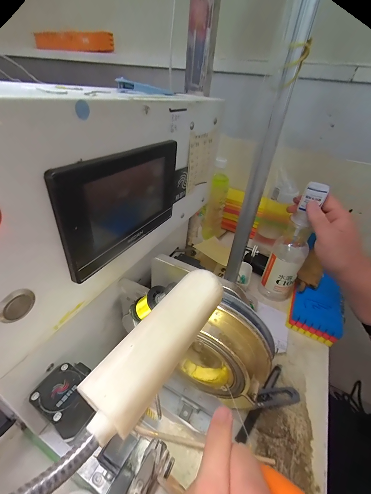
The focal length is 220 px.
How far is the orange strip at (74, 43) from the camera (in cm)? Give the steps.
Opposite edges: (35, 40), (113, 42)
Physical size ≈ 22.5 cm
Size in pixels = √((113 - 35)² + (42 - 40)²) = 78 px
Distance from the camera = focal length · physical size / size in pixels = 220 · 22.5 / 78 = 63.5 cm
